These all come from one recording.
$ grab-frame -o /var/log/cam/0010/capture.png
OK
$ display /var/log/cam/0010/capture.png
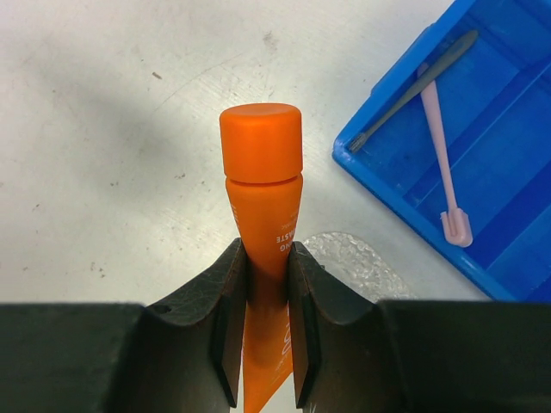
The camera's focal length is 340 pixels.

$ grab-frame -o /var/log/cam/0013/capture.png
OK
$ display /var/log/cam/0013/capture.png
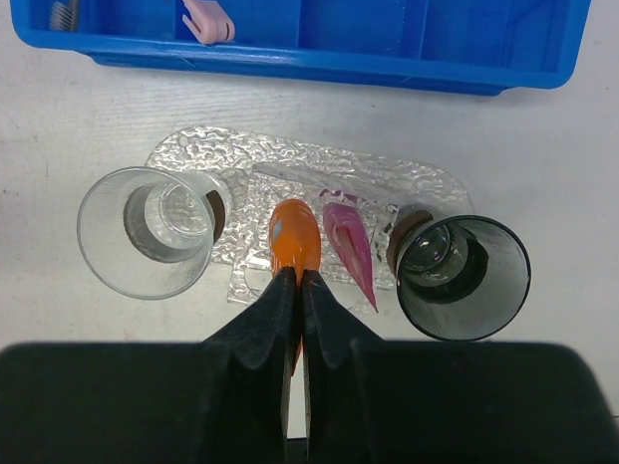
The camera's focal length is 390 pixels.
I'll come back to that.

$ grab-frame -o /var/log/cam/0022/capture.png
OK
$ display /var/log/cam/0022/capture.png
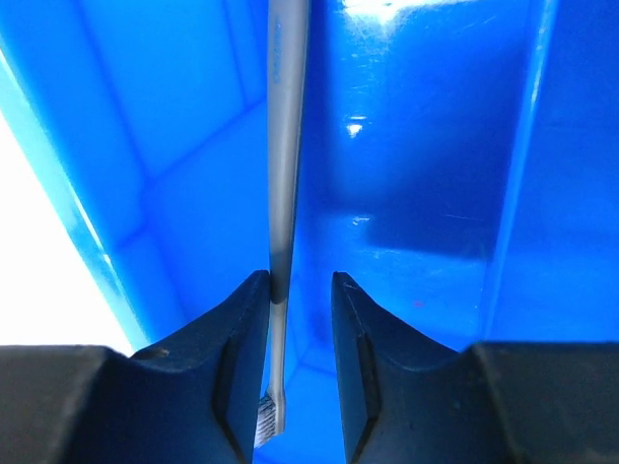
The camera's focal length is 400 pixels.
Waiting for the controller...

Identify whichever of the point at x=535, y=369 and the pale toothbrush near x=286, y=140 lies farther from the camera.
the pale toothbrush near x=286, y=140
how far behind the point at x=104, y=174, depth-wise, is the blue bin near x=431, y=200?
0.054 m
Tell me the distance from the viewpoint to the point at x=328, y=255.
0.171 m
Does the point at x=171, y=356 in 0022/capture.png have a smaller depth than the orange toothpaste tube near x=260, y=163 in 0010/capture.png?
yes
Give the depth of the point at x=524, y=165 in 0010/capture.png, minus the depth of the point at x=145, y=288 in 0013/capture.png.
0.088 m
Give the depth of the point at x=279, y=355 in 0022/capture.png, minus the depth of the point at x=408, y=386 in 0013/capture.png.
0.115 m
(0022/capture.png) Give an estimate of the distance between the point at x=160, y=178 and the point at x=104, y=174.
0.014 m
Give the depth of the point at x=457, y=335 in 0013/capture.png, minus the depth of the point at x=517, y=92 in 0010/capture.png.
-0.054 m
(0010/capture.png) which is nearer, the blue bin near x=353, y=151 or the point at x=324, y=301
the point at x=324, y=301
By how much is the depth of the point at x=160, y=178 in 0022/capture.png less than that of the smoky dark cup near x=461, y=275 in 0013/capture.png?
0.209 m
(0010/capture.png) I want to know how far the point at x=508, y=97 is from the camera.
0.313 m
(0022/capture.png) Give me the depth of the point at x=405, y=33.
0.112 m
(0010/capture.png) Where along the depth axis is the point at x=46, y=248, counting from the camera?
0.400 m
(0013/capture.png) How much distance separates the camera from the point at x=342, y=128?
0.330 m
